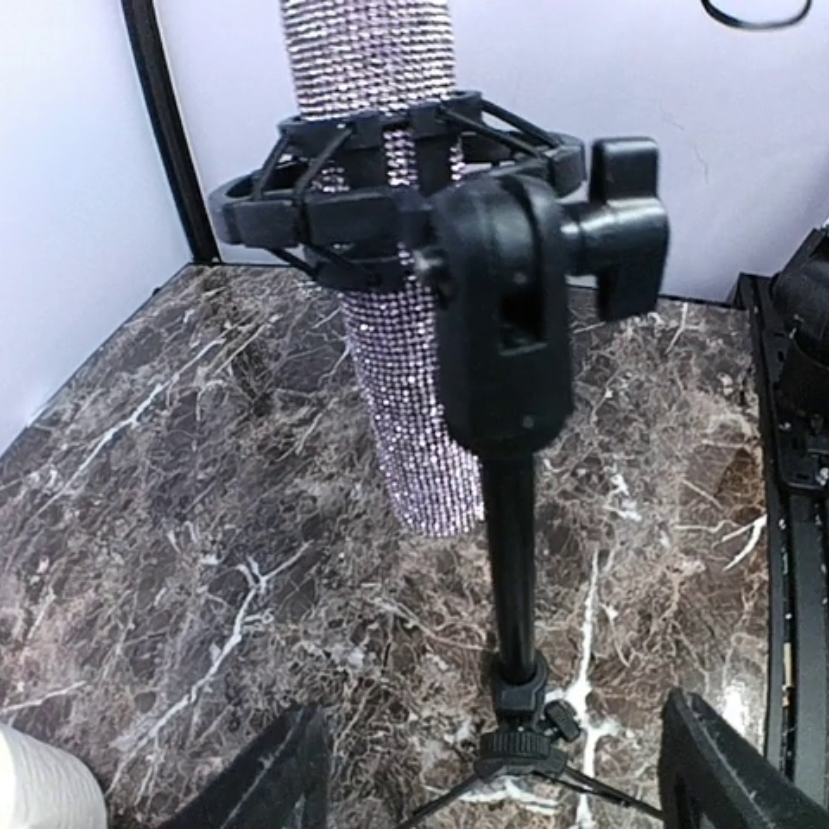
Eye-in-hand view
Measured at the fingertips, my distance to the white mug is 29 cm.
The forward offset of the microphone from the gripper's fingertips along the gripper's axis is 7 cm.
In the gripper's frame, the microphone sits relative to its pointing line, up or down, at 12 cm up.
